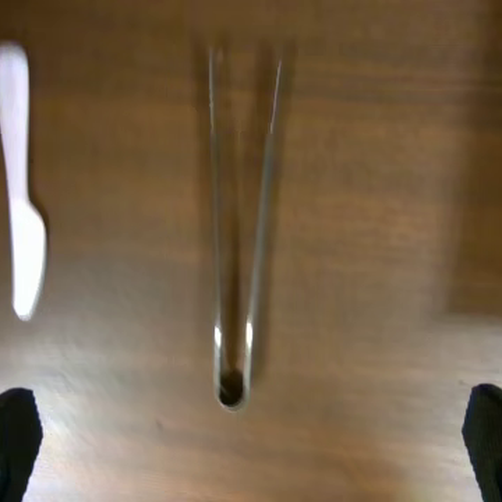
Pointing the fingers straight at the white plastic knife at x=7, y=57 calls for a shift of 15.6 centimeters to the left and 5.8 centimeters up.
Relative to the camera, the white plastic knife sits at a depth of 28.2 centimeters.
